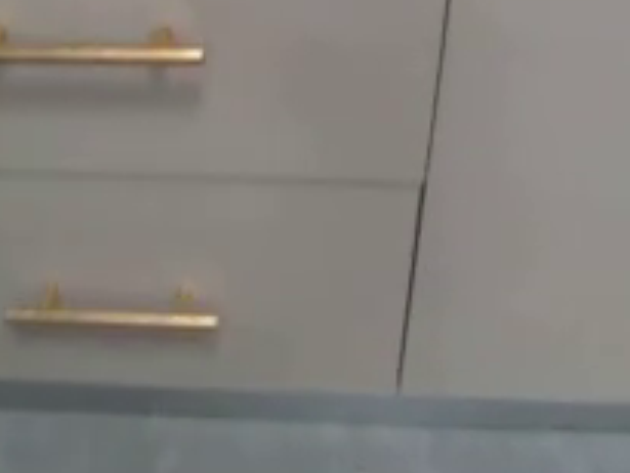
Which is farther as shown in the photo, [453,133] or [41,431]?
[41,431]

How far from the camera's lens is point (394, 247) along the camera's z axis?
636 mm

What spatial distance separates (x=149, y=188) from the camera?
601 millimetres

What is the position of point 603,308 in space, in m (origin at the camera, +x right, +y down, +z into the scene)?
(0.186, 0.046, 0.678)

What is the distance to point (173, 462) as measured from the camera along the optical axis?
0.813 m

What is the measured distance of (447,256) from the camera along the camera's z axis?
0.642 metres

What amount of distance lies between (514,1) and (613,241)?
190 mm

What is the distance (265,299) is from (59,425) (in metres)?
0.268

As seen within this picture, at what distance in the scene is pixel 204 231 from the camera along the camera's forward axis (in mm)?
626

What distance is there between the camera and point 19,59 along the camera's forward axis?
51.9cm

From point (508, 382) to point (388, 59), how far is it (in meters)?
0.292

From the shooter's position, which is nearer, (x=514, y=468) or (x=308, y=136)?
(x=308, y=136)

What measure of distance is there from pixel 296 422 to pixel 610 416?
0.250m

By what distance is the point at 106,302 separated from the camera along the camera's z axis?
676 mm

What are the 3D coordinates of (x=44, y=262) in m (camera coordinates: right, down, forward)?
(-0.177, 0.017, 0.650)

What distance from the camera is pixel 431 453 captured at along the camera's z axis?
0.830 m

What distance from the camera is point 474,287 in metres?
0.663

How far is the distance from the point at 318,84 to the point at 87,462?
41.4 centimetres

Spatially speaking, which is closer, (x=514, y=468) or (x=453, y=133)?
(x=453, y=133)

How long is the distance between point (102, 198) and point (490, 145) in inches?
9.11

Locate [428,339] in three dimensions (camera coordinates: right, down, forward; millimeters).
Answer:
(74, 69, 698)
